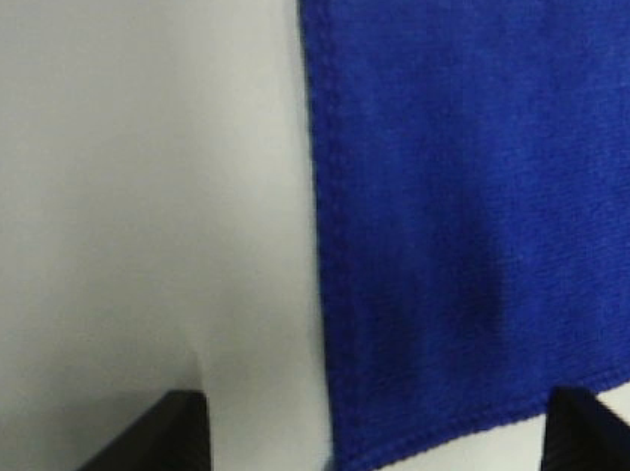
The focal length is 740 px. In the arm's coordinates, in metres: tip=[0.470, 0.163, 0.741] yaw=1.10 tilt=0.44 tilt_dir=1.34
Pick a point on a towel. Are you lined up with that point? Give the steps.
Towel: pixel (587, 124)
Going straight down, the gripper lands at: (335, 399)
Offset right in the picture ≈ 0.056 m
Offset up in the picture ≈ 0.048 m
Picture right, in the arm's axes = (cos(yaw), sin(yaw)) = (cos(1.10), sin(1.10)) = (0.454, 0.891)
Picture up, in the arm's axes = (-sin(yaw), cos(yaw)) = (-0.891, 0.454)
Move = offset right * picture right + offset up * picture up = 0.056 * (0.454, 0.891) + 0.048 * (-0.891, 0.454) = (-0.017, 0.072) m
Goal = tip + move = (0.470, 0.163) + (-0.017, 0.072) = (0.453, 0.235) m
Length of the move = sqrt((-0.017)^2 + 0.072^2) = 0.074 m
Lined up (within 0.02 m)? 0.074 >= 0.02, so no
